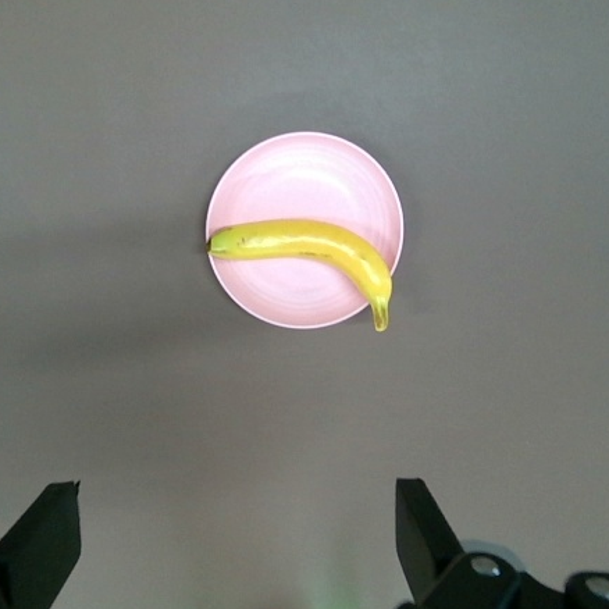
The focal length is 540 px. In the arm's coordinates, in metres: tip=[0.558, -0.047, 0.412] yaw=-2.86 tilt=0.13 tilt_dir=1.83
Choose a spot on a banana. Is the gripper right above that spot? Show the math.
Banana: pixel (312, 239)
Where the gripper would land: (259, 257)
Gap right in the image ≈ 0.052 m
Gap up in the image ≈ 0.021 m
Image right, in the arm's axes = (cos(yaw), sin(yaw)) = (cos(-2.86), sin(-2.86)) = (-0.961, -0.278)
Image up, in the arm's axes = (-sin(yaw), cos(yaw)) = (0.278, -0.961)
Move = gap right × image right + gap up × image up = 0.052 × (-0.961, -0.278) + 0.021 × (0.278, -0.961) = (-0.044, -0.035) m
New position = tip + move = (0.558, -0.047) + (-0.044, -0.035) = (0.514, -0.082) m
Length of the move = √((-0.044)² + (-0.035)²) = 0.056 m
Lined up (within 0.02 m)? 0.056 ≥ 0.02, so no
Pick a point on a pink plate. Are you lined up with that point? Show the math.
Pink plate: pixel (299, 174)
Where the gripper would land: (259, 257)
Gap right in the image ≈ 0.042 m
Gap up in the image ≈ 0.084 m
Image right, in the arm's axes = (cos(yaw), sin(yaw)) = (cos(-2.86), sin(-2.86)) = (-0.961, -0.278)
Image up, in the arm's axes = (-sin(yaw), cos(yaw)) = (0.278, -0.961)
Move = gap right × image right + gap up × image up = 0.042 × (-0.961, -0.278) + 0.084 × (0.278, -0.961) = (-0.017, -0.092) m
New position = tip + move = (0.558, -0.047) + (-0.017, -0.092) = (0.541, -0.139) m
Length of the move = √((-0.017)² + (-0.092)²) = 0.094 m
Lined up (within 0.02 m)? 0.094 ≥ 0.02, so no
